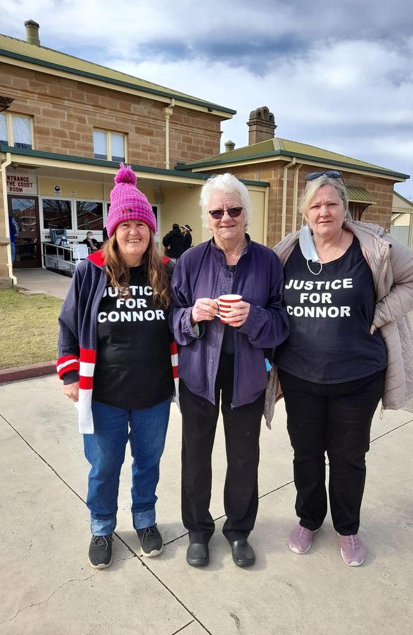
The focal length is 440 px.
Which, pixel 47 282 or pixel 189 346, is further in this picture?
pixel 47 282

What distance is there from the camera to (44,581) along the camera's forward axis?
2.14m

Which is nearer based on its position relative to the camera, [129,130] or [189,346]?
[189,346]

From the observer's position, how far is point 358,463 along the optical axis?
2.28m

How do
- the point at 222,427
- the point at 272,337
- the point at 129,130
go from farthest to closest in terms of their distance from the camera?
the point at 129,130, the point at 222,427, the point at 272,337

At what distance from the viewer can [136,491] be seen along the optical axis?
2.43m

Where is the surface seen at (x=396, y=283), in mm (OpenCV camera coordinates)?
(980, -176, 2250)

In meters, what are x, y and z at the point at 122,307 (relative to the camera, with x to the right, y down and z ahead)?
(-0.42, -0.05, 2.15)

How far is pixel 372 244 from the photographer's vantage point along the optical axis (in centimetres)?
214

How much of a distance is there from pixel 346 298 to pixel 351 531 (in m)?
1.29

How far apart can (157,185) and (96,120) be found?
10.5ft

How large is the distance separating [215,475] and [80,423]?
1.36m

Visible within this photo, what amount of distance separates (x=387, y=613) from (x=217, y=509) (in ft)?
3.56

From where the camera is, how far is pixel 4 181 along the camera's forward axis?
1088 cm

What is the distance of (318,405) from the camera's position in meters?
2.28

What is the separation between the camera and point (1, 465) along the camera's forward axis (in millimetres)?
3168

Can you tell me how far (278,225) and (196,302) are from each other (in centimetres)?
1454

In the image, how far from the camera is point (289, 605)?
6.64 ft

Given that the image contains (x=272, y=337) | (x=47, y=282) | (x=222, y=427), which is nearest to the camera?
(x=272, y=337)

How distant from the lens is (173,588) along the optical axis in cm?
211

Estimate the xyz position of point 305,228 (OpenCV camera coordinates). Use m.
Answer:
(0.53, -0.47, 2.33)

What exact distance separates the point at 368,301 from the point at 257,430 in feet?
2.83

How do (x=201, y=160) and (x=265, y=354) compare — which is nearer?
(x=265, y=354)
